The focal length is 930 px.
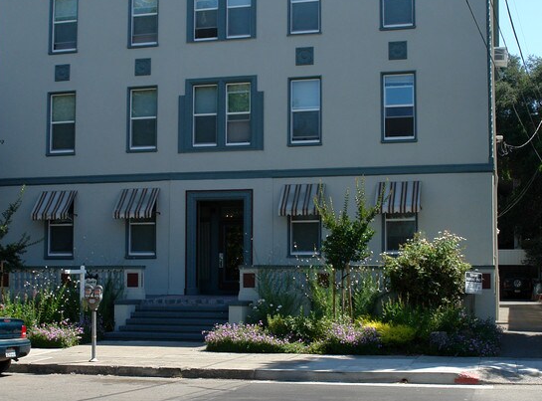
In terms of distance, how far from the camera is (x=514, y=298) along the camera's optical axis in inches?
2100

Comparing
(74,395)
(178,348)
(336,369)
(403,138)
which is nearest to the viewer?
(74,395)

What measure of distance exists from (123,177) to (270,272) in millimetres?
5617

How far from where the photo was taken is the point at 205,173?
24585 millimetres

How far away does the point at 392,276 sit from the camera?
65.5 feet

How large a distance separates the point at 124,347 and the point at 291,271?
447 centimetres

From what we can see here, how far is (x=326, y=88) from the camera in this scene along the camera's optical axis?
23.9 m

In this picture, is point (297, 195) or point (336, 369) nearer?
point (336, 369)

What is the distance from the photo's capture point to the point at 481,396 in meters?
13.1

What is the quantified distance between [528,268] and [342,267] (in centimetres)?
3889

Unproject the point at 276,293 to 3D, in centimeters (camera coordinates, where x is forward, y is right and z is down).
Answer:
(2117, 13, 210)

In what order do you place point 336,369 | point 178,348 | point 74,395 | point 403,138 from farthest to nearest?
point 403,138, point 178,348, point 336,369, point 74,395

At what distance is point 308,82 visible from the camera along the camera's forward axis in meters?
24.2

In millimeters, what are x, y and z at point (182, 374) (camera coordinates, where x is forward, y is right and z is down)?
(15945, -1523, 2989)

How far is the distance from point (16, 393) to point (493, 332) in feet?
33.0

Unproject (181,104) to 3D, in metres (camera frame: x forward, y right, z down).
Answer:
(24.91, -2.41, -2.57)

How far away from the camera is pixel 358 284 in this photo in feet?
69.2

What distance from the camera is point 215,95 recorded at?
81.6ft

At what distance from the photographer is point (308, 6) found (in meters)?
24.3

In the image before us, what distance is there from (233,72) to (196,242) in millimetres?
4624

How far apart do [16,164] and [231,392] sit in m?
14.6

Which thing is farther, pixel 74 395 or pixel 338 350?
pixel 338 350
